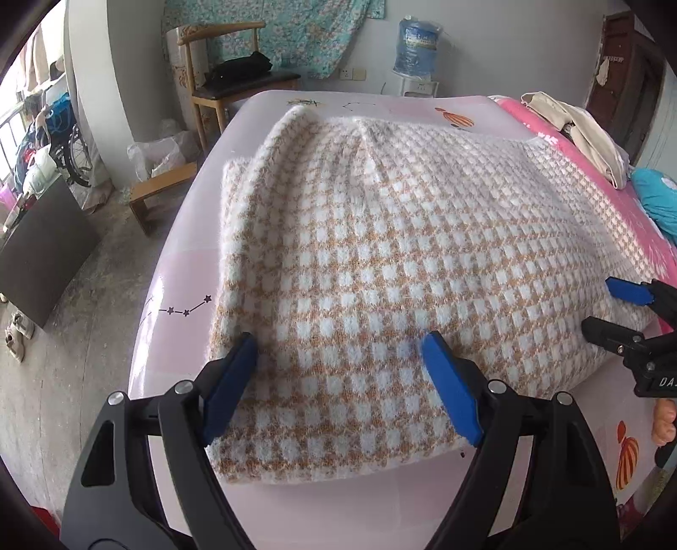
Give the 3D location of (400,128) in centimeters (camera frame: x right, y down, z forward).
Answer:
(5.8, -13.3, 21.6)

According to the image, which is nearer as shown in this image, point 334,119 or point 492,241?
point 492,241

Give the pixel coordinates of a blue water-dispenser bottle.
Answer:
(416,47)

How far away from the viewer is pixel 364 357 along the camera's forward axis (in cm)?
11.2

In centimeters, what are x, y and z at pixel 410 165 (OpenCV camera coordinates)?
(5.2, -7.7, 17.6)

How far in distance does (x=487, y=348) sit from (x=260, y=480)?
0.124 metres

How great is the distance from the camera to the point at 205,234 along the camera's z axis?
0.194m

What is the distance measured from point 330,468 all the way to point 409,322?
0.252 feet

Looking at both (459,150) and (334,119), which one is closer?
(459,150)

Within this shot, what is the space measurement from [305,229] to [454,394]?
0.381ft

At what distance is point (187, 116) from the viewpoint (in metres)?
1.132

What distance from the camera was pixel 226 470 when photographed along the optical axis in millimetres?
80

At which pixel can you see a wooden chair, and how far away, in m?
[189,69], 0.734 m

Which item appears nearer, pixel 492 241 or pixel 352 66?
pixel 492 241

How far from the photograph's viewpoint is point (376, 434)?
94 mm

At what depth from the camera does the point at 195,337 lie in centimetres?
14.3

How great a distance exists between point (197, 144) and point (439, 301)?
152.1 centimetres

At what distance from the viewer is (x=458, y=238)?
0.137 meters

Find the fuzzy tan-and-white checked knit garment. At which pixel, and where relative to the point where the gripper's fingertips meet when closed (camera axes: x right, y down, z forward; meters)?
[401,237], offset (0.034, -0.052, 0.008)

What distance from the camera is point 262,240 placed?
0.140 m
